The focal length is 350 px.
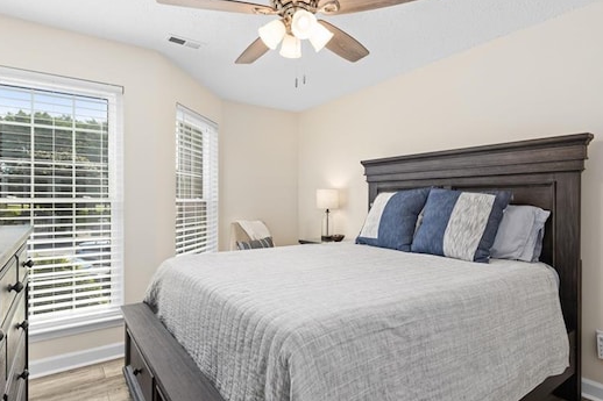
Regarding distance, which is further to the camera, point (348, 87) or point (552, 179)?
point (348, 87)

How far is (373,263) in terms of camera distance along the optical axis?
210cm

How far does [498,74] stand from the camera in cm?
278

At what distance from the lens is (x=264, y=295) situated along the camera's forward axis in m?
1.36

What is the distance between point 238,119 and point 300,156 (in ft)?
3.43

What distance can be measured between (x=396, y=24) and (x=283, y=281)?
2032 millimetres

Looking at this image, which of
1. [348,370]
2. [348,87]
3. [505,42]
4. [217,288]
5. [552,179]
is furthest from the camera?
[348,87]

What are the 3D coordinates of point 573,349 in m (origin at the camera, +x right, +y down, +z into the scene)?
(1.61, 0.89, 2.15)

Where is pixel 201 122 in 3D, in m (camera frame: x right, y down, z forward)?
(-1.12, -0.87, 3.85)

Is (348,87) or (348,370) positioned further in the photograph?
(348,87)

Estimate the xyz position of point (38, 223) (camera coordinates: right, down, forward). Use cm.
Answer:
(-195, 17, 247)

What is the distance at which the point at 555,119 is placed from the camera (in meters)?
2.49

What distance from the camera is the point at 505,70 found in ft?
8.99

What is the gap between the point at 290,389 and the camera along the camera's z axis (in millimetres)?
992

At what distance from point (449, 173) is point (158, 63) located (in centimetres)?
261

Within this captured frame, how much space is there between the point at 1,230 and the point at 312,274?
1.43m

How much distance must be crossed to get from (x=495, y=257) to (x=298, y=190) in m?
3.03

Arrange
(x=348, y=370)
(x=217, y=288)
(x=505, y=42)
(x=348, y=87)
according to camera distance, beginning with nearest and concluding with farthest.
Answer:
(x=348, y=370) → (x=217, y=288) → (x=505, y=42) → (x=348, y=87)

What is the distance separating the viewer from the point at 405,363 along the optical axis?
47.9 inches

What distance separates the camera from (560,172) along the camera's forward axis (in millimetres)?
2255

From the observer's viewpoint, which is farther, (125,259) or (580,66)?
(125,259)

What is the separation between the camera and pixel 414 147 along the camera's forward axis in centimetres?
338

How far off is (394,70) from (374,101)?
465 mm
